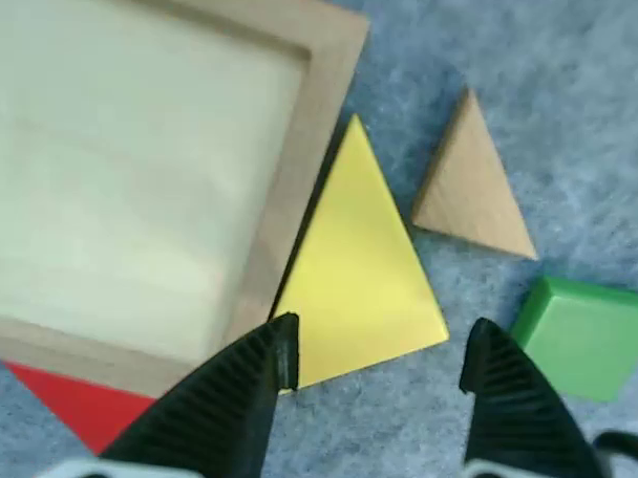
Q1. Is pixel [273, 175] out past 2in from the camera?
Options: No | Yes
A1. Yes

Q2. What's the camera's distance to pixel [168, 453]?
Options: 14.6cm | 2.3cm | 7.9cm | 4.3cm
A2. 7.9cm

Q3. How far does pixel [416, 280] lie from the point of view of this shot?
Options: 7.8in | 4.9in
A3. 4.9in

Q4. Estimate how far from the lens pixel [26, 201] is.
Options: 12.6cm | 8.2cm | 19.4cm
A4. 12.6cm

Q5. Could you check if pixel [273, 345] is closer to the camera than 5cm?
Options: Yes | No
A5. No

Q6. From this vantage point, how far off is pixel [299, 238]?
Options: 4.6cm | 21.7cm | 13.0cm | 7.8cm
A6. 13.0cm

